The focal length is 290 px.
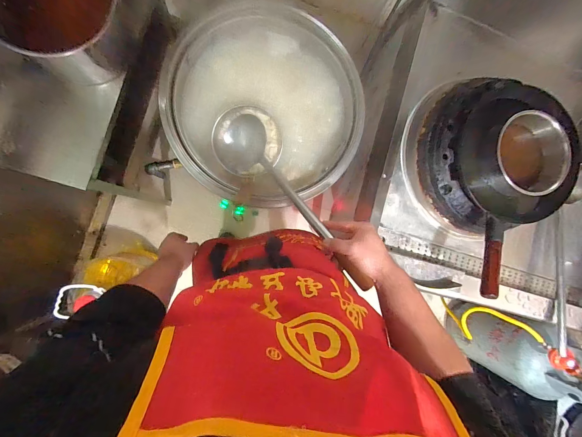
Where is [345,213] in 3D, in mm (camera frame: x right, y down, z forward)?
(180, -18, 947)

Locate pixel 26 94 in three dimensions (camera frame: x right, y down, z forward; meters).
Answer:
(-0.612, -0.286, 0.659)

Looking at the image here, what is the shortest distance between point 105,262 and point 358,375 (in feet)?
4.352

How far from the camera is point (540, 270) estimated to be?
90.2 centimetres

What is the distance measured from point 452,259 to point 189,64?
87.6 cm

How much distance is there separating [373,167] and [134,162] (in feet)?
3.669

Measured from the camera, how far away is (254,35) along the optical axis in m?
0.739

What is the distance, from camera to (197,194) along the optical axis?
1438 mm

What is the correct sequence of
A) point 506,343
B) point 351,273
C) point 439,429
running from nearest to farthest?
point 439,429, point 351,273, point 506,343

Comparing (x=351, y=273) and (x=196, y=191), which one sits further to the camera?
(x=196, y=191)

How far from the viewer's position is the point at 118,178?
136.3 centimetres

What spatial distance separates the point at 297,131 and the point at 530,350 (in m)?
1.370

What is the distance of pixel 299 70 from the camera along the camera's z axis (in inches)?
29.81

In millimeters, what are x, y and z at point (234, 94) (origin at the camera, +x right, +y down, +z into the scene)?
(-146, -322, 739)

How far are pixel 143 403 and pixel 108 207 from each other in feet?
4.696

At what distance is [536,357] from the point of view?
47.68 inches

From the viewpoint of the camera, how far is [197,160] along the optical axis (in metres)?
0.658

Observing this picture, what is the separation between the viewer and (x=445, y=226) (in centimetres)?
82.1

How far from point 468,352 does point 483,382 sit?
0.612ft

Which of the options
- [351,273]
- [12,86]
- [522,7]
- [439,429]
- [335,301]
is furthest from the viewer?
[522,7]

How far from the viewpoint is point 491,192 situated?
2.415ft

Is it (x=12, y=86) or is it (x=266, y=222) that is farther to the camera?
(x=266, y=222)

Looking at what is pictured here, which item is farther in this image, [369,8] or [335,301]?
[369,8]
